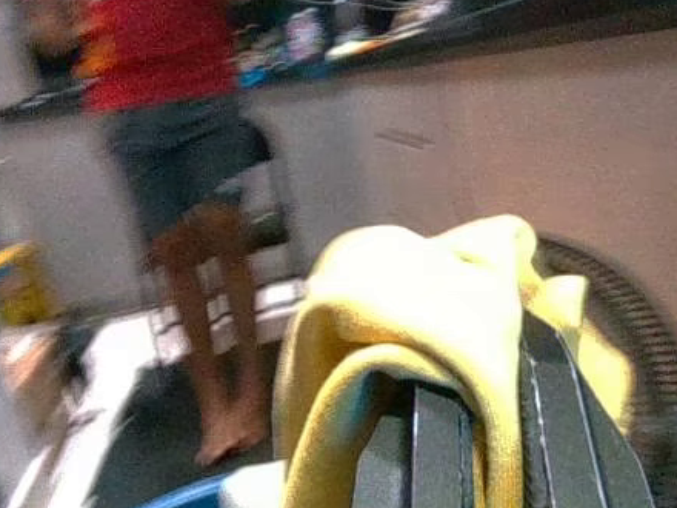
Prompt: Measure the cloth @ (399, 345) to pixel (508, 454), straight line. In cm, please. Format: JSON
Response: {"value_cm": 1.9}

Prompt: Measure pixel (488, 394) to pixel (442, 17), straight line. In cm, please. Format: JSON
Response: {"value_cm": 122.1}

Prompt: Measure pixel (417, 407) to pixel (14, 425), straight line. In cm, please. Format: JSON
Response: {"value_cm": 137.3}

